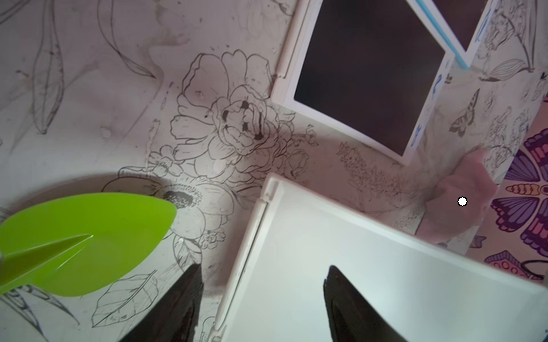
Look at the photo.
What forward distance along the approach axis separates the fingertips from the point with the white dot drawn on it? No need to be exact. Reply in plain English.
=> Along the tool axis, the point with the white dot drawn on it sits beyond the tool tip by 20 centimeters.
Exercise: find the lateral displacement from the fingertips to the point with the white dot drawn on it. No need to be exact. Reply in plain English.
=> To be in line with the point with the white dot drawn on it, the fingertips should slide 33 centimeters right.
